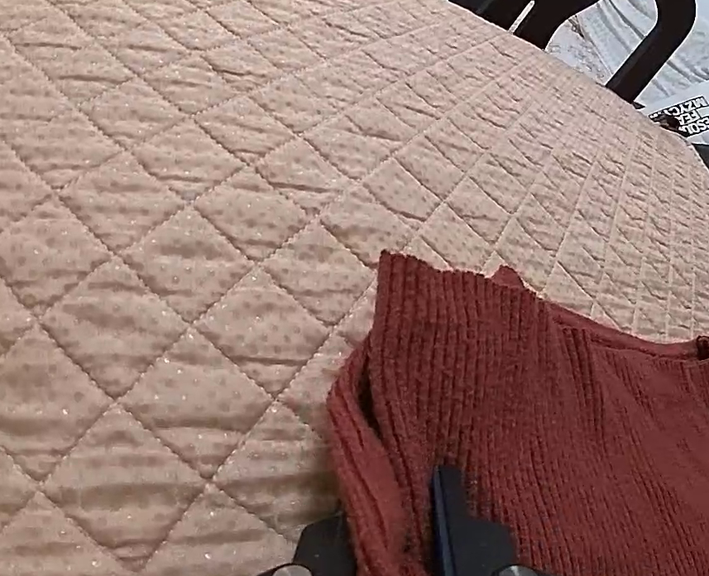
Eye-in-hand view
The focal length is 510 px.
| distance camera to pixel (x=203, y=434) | 11.6 cm |
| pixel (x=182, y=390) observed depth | 12.0 cm |
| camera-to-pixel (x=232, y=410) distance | 12.3 cm |
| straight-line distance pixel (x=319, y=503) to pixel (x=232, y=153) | 11.7 cm |
